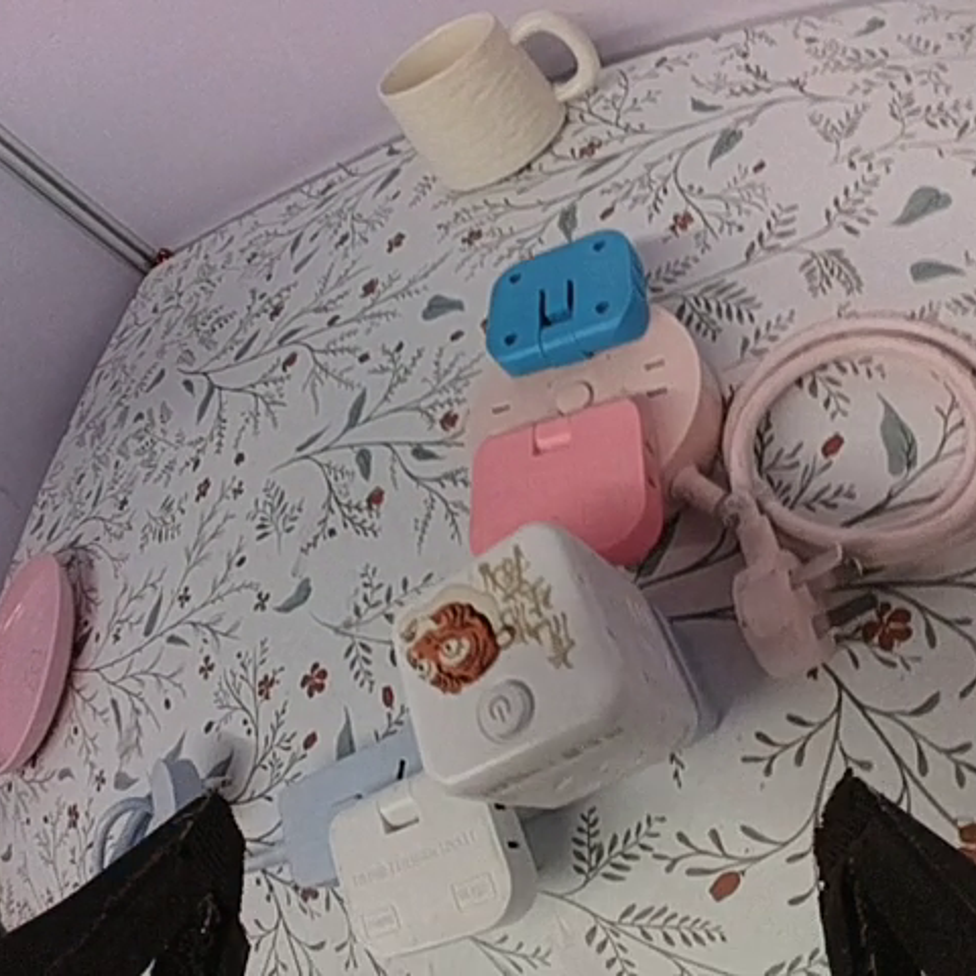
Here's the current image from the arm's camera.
With respect to the fingertips, the white adapter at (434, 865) shows up on the left side of the frame.
For the white adapter at (434, 865) to end up where the plug at (570, 303) is, the camera-frame move is 4.5 cm to the right, 18.5 cm up and 8.0 cm forward.
